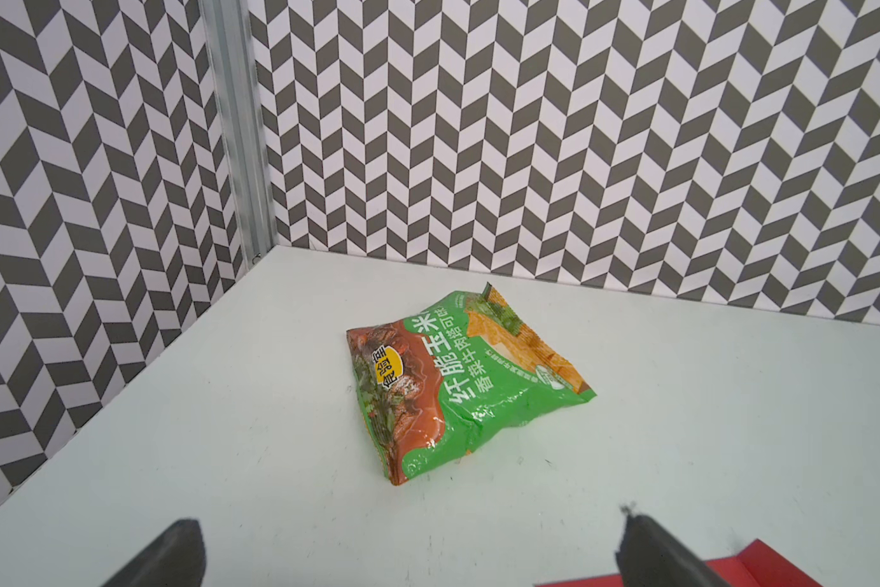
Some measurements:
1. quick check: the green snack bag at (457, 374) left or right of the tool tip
right
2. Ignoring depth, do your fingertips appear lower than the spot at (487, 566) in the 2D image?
no
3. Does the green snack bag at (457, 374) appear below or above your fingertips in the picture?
above
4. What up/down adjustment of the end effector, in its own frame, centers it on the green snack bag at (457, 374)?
0.086 metres down
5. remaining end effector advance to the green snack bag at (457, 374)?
0.161 metres
